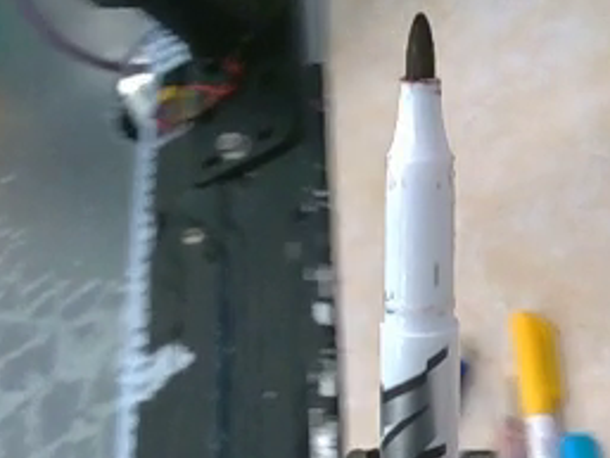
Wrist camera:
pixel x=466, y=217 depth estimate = 38 centimetres
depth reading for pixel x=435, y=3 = 45 centimetres
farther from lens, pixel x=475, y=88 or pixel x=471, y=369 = Pixel x=475, y=88
